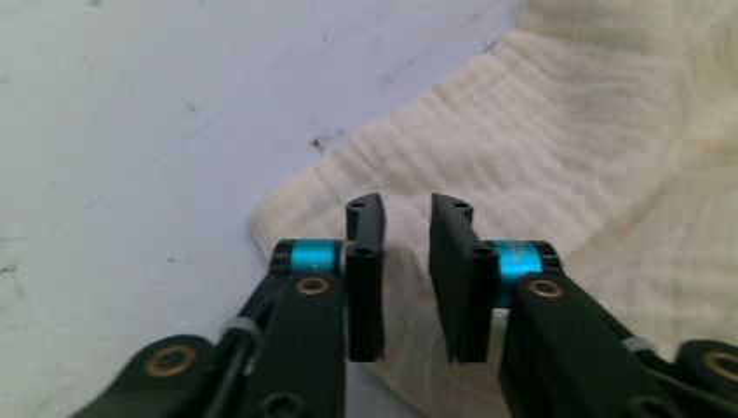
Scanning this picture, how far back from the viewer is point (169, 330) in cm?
11.7

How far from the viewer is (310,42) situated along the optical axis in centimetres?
17.0

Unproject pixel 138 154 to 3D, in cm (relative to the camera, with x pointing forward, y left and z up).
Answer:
(14.8, 9.1, 2.2)

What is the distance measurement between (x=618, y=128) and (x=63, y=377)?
18.8 cm

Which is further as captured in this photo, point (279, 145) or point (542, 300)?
point (279, 145)

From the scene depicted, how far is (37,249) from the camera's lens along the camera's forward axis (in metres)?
0.132

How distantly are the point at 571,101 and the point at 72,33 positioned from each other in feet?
0.753

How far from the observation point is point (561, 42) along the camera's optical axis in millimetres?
155

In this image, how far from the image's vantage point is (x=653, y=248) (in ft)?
0.319

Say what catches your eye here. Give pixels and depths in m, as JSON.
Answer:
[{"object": "cloth", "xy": [557, 175], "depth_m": 0.115}]

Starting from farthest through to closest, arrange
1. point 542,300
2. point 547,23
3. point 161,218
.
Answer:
point 547,23 → point 161,218 → point 542,300

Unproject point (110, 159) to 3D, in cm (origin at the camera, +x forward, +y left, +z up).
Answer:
(14.8, 10.2, 2.0)

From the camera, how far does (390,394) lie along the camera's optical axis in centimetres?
8.9

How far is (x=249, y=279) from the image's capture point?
0.401ft

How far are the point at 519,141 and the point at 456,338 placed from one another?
7.5cm

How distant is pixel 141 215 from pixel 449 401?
0.120 metres

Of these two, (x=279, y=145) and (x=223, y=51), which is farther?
(x=223, y=51)

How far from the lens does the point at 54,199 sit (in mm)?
141
